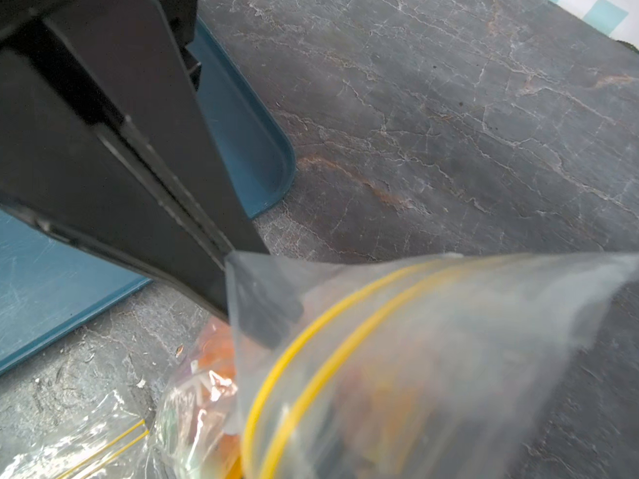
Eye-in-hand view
The gripper's remaining advance to be level with the ziploc bag at pixel (93, 469) is 0.033 m.
In this image, the ziploc bag at pixel (93, 469) sits on the gripper's left.
